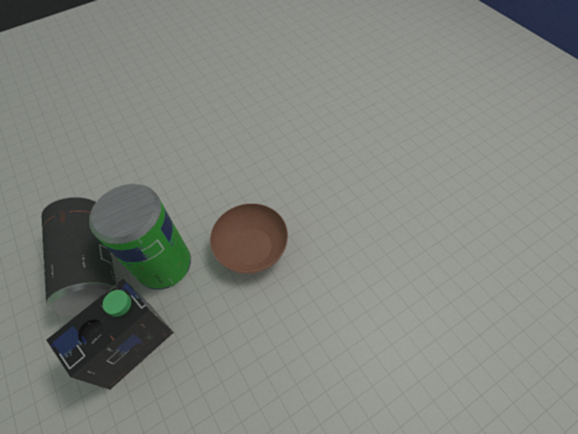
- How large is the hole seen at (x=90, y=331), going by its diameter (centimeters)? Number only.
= 2
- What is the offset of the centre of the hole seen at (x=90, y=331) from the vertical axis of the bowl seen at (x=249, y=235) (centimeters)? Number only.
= 18
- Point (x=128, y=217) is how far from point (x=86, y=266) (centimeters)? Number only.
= 9
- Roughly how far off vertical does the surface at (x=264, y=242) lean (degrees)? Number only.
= 90
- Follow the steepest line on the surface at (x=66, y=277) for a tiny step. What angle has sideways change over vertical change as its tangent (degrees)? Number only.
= 90
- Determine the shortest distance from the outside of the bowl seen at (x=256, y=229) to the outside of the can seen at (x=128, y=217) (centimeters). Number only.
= 3
